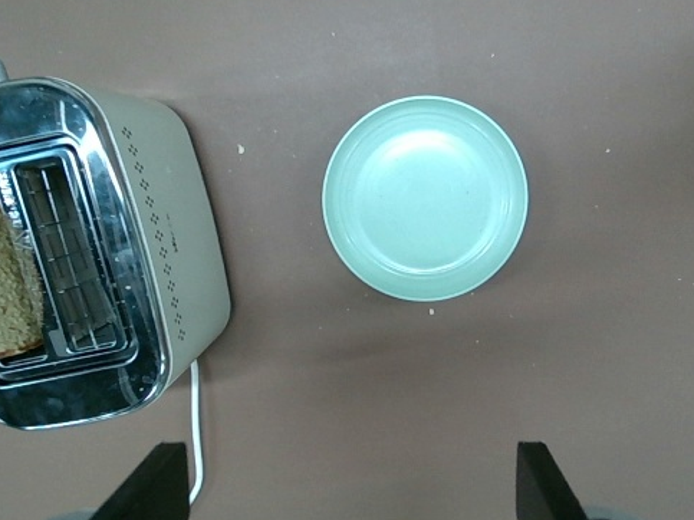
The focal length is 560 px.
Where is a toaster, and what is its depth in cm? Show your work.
Pixel: (89, 168)
Edges: (36, 77), (117, 414)
Span in the image = √((117 - 36)² + (414 - 77)²) = 347 px
Real span ≈ 24.1 cm
Distance from the camera = focal length × real span / span in the image = 560 × 24.1 / 347 = 38.9 cm
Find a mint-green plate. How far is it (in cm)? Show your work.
Pixel: (424, 194)
Edges: (322, 198), (526, 198)
Span in the image = 526 - 322 = 204 px
Real span ≈ 19.7 cm
Distance from the camera = focal length × real span / span in the image = 560 × 19.7 / 204 = 54.1 cm
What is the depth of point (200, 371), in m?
0.59
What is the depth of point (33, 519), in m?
0.62
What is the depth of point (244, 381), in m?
0.59
